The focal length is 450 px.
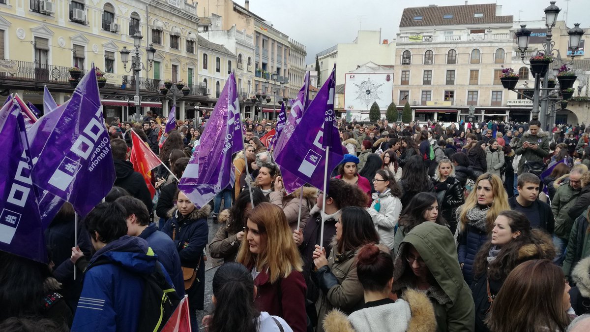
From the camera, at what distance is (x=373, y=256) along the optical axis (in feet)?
8.48

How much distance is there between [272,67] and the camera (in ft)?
204

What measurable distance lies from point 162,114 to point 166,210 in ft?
103

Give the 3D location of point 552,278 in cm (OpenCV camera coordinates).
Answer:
(128, 56, 226)

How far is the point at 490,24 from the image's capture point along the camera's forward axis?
197 ft

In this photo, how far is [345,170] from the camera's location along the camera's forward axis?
5.89 meters

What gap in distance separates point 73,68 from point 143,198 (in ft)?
38.0

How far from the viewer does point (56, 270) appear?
3281 millimetres

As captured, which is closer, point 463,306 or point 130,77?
point 463,306

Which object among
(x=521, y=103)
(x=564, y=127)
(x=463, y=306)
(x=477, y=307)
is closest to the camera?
(x=463, y=306)

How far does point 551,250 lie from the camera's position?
3.31m

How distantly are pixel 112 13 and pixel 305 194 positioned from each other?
3033 cm

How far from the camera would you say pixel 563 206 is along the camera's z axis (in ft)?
18.3

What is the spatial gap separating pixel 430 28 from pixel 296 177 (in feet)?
204

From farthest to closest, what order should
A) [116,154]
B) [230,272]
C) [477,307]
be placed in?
[116,154]
[477,307]
[230,272]

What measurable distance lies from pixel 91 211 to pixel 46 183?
1.33ft

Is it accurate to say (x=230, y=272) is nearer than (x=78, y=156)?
Yes

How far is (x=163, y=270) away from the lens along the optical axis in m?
2.83

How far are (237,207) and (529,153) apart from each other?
734 centimetres

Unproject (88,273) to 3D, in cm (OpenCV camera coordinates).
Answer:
(-113, 59, 248)

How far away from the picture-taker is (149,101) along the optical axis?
108ft

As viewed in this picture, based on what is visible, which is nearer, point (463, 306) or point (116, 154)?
point (463, 306)

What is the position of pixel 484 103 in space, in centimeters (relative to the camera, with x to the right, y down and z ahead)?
(2349, -771, 5619)
